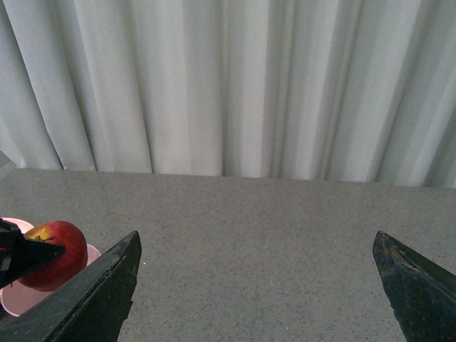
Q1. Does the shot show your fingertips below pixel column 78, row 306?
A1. No.

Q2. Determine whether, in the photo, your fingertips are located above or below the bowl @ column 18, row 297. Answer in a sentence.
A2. In the photo, the fingertips are above the bowl @ column 18, row 297.

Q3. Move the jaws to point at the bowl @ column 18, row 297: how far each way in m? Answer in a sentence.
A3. Move 0.290 m left and 0.262 m down.

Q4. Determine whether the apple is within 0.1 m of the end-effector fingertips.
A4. No.

